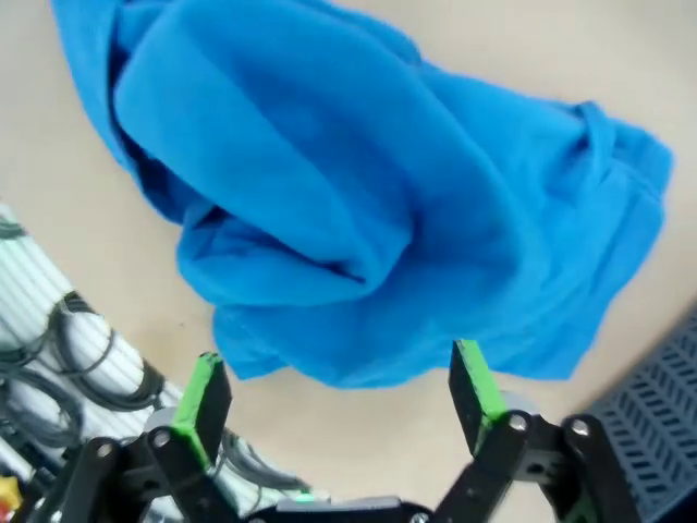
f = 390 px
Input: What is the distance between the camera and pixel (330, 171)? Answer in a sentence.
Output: The distance from the camera to pixel (330, 171) is 14.8cm.
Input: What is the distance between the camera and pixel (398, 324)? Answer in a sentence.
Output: The distance from the camera to pixel (398, 324) is 16.3cm.
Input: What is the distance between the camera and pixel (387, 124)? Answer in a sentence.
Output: The distance from the camera to pixel (387, 124) is 13.9cm.
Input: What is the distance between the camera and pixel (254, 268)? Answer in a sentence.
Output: The distance from the camera to pixel (254, 268) is 16.1cm.
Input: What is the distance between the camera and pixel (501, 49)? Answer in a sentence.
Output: The distance from the camera to pixel (501, 49) is 19.1cm.
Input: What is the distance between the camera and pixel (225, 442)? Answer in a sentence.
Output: The distance from the camera to pixel (225, 442) is 47.4cm.
